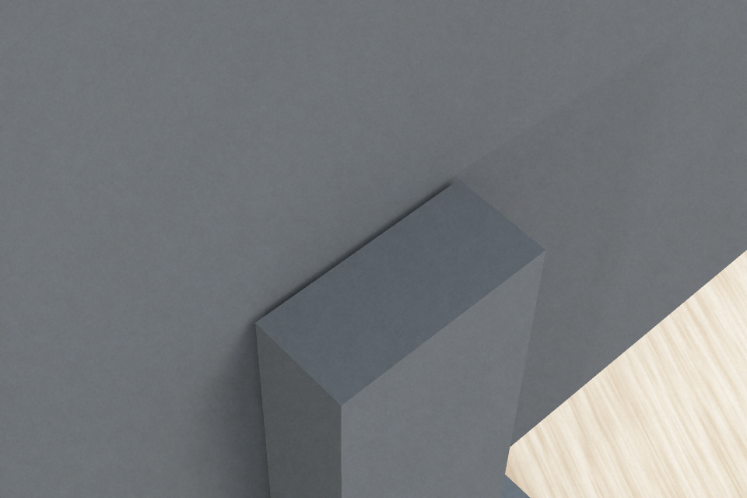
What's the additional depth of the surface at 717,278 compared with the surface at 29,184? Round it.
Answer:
43 cm
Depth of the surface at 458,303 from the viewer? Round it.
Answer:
28 cm
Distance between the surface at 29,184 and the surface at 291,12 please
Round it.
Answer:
5 cm
